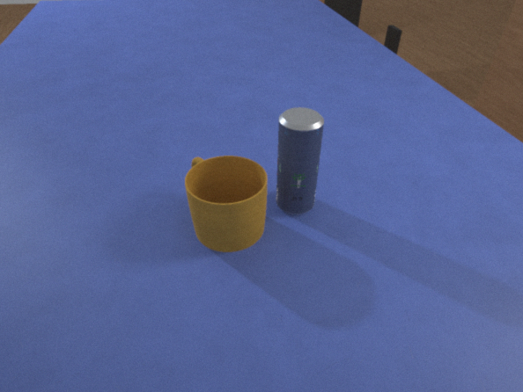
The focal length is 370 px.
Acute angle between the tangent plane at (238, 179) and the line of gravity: 2 degrees
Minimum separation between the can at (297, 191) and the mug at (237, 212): 1.0 in
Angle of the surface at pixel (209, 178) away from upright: 2 degrees
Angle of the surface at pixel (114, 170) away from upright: 90 degrees
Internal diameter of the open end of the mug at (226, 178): 3.6 in
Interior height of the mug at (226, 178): 3.0 in
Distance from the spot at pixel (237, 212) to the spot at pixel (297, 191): 3.9 in
